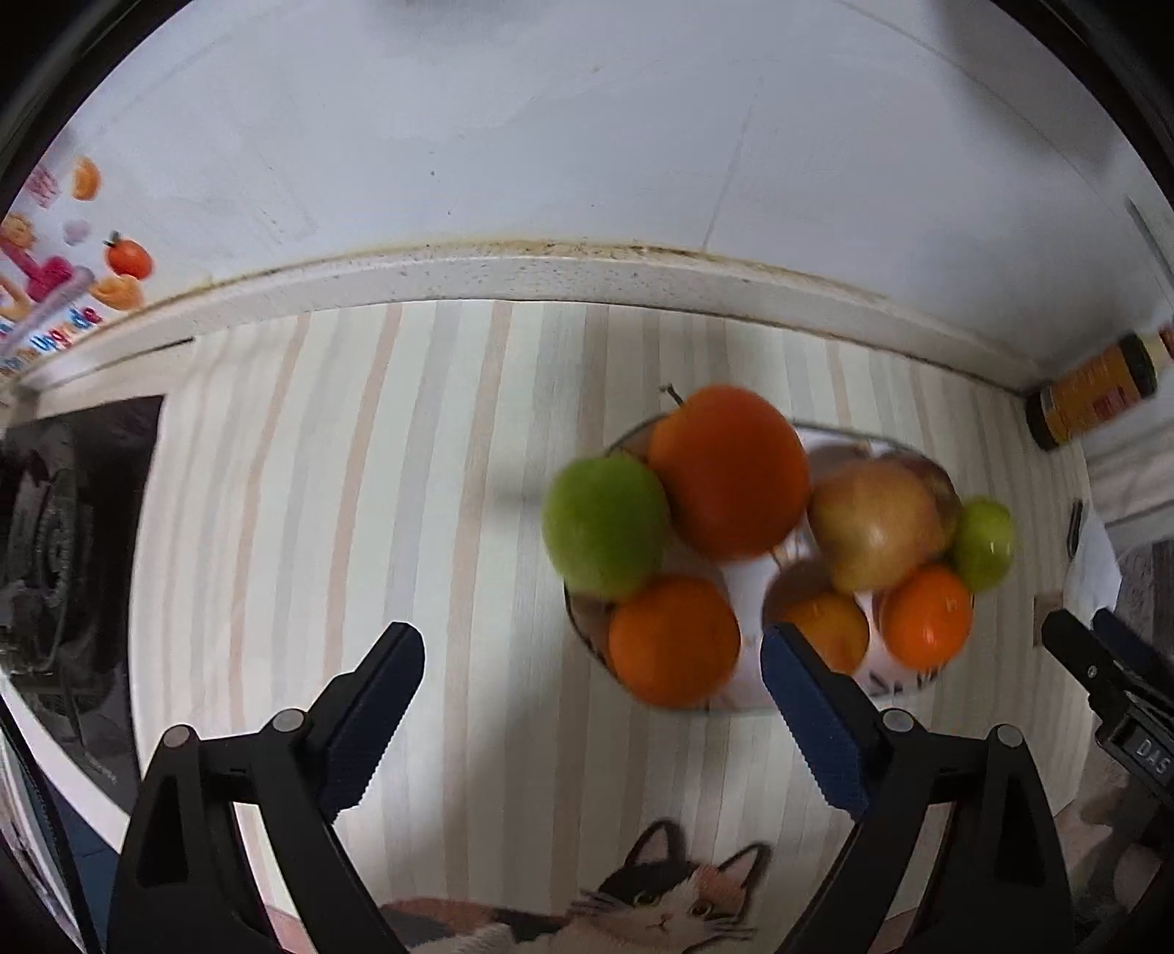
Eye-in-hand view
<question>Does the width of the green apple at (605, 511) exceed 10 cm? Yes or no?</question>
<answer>No.</answer>
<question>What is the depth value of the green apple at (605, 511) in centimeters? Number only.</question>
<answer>17.5</answer>
